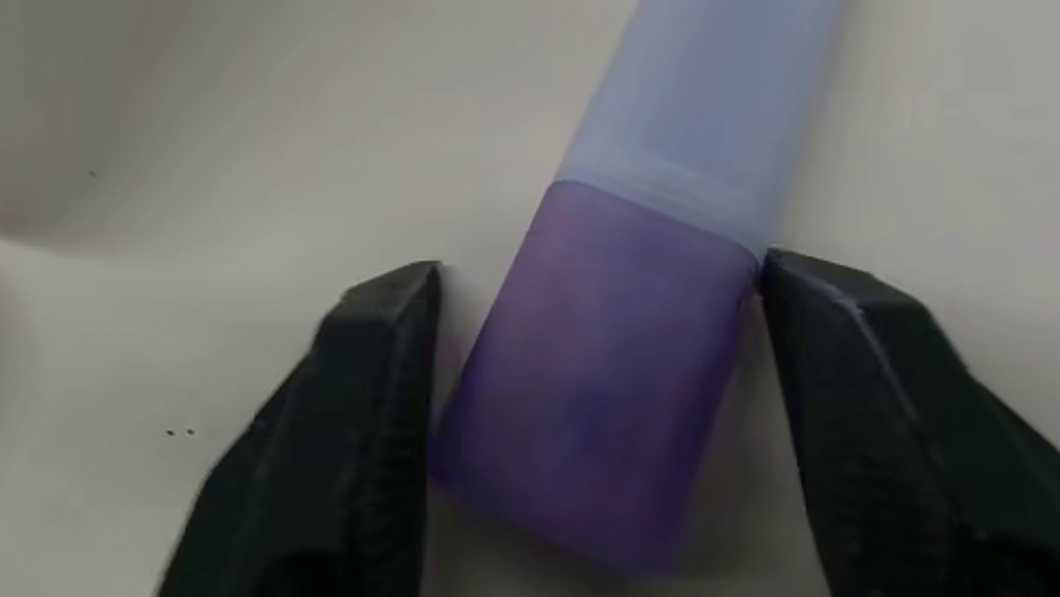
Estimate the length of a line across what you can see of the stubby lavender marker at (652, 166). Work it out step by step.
Actual span ≈ 2.5 cm
Edge pixels: (573, 142), (779, 205)
Span in pixels = √((779 − 573)² + (205 − 142)²) = 215 px
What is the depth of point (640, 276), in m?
0.090
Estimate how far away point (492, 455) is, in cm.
8.5
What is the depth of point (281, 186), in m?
0.109
